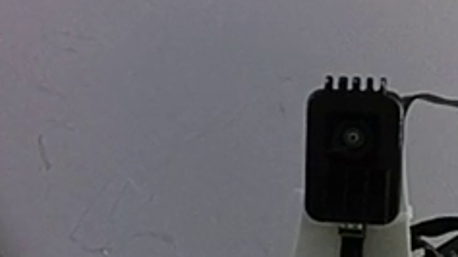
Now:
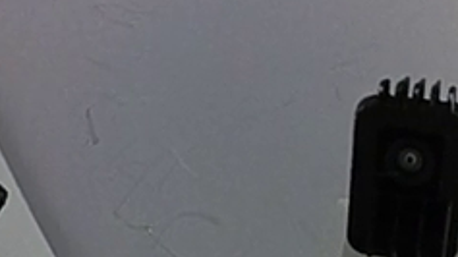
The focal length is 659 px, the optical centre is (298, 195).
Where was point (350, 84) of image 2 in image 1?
[294, 97]
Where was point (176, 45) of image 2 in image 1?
[123, 68]
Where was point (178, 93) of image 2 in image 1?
[127, 116]
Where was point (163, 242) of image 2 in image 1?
out of view
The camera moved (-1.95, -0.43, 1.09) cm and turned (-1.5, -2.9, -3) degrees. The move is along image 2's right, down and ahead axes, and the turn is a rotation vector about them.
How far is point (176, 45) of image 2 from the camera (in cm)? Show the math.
Same point in image 1: (123, 68)
Lens distortion: too large to triangulate
Depth: about 76.6 cm
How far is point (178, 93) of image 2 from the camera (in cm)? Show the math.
Same point in image 1: (127, 116)
Lens distortion: too large to triangulate
Depth: about 76.8 cm
